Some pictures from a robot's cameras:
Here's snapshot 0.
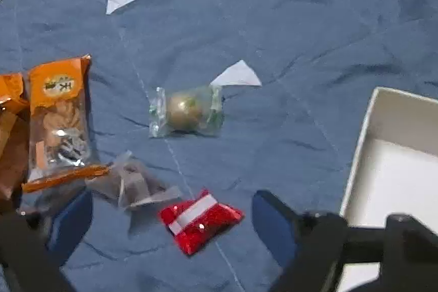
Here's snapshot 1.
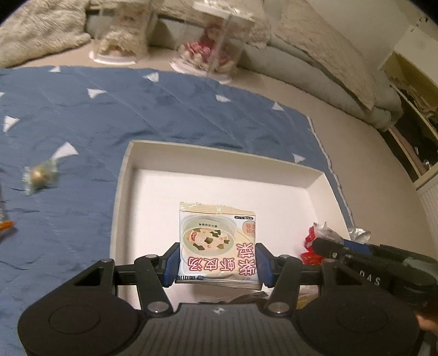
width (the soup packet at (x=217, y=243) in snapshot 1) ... 5.1 centimetres
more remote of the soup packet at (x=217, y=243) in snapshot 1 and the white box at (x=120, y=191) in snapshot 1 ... the white box
